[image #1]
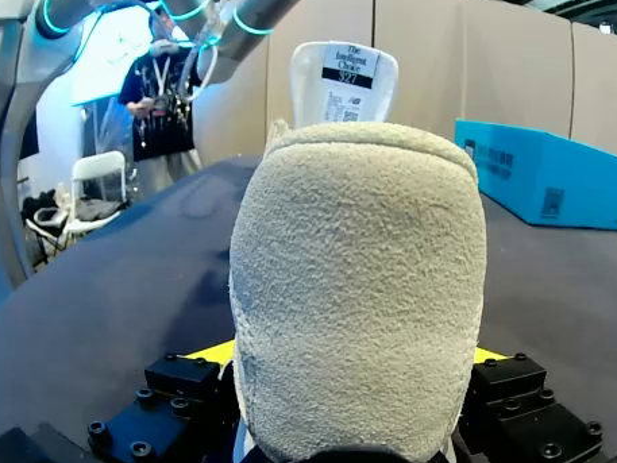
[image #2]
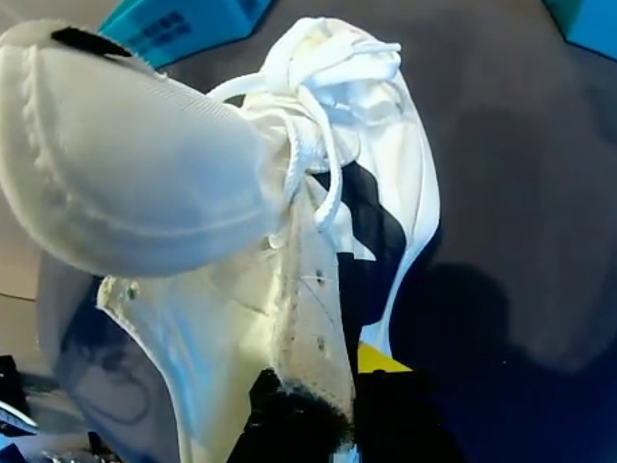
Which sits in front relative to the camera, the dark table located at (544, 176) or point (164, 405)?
The dark table located at (544, 176).

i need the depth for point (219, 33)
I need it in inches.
12.5 inches.

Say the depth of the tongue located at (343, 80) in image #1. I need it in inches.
6.3 inches.

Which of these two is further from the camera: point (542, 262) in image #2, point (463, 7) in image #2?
Point (463, 7) in image #2.

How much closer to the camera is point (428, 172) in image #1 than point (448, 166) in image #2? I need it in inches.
5.2 inches.

